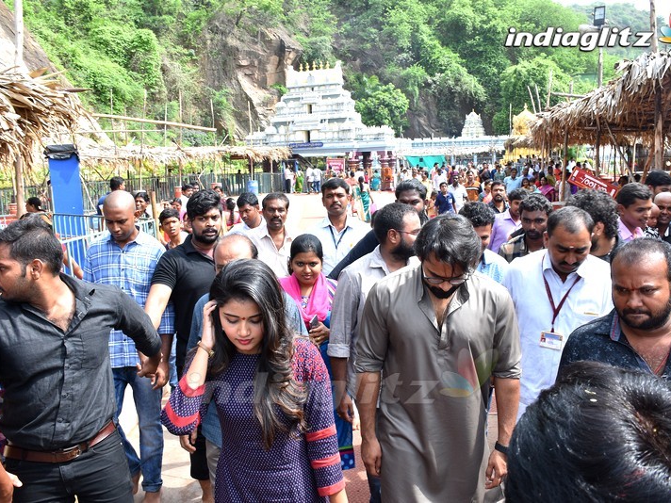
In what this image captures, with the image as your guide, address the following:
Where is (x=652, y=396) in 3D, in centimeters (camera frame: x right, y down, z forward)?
(45, 20, 82)

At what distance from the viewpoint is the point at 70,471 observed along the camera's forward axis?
2.43 meters

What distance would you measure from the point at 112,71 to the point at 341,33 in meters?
40.9

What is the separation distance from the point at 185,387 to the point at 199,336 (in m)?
0.70

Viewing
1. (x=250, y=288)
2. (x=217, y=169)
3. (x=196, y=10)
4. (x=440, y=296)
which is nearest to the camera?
(x=250, y=288)

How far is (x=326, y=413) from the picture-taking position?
2.19 meters

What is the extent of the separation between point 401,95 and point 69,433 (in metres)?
61.2

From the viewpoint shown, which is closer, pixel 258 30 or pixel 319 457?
pixel 319 457

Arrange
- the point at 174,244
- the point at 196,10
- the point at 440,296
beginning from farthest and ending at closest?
1. the point at 196,10
2. the point at 174,244
3. the point at 440,296

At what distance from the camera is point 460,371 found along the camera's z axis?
8.47 ft

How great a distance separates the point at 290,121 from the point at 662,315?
45.4 m

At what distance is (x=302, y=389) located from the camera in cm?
215

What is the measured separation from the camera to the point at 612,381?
86 cm

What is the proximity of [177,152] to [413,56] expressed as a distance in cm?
5241

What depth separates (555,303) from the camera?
120 inches

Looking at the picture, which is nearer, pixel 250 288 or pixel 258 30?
pixel 250 288

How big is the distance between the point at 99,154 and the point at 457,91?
55616mm

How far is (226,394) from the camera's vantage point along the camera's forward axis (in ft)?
7.10

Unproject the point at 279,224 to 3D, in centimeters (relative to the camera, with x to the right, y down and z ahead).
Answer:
(-47, -23, 490)

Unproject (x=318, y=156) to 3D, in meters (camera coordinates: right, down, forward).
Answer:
(-1.30, -7.04, 43.29)

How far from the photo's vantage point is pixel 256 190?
95.2 feet

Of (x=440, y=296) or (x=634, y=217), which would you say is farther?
(x=634, y=217)

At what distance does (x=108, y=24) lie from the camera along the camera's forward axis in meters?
38.8
